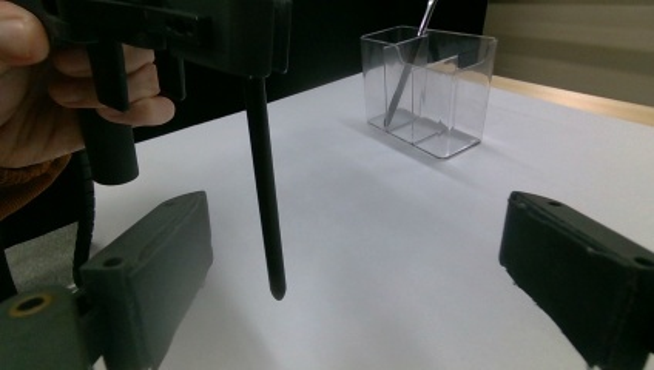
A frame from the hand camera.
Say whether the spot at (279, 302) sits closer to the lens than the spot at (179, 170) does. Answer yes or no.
yes

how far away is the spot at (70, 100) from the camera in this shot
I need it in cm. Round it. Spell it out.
fifteen centimetres

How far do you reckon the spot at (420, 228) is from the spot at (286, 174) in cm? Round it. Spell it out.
fifteen centimetres

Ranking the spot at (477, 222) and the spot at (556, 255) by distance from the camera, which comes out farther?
the spot at (477, 222)

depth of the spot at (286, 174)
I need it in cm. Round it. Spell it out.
thirty-four centimetres

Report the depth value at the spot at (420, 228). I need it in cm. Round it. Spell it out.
twenty-five centimetres

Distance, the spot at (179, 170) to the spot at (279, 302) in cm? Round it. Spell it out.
twenty-three centimetres

